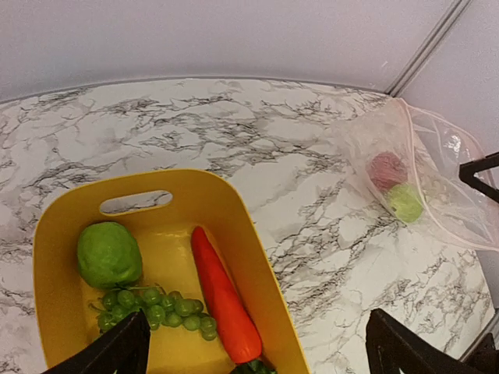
(1) Distance, please: fingertips to the orange-red carrot seen at 238,333. Answer in centimeters.
Solution: Approximately 19 cm.
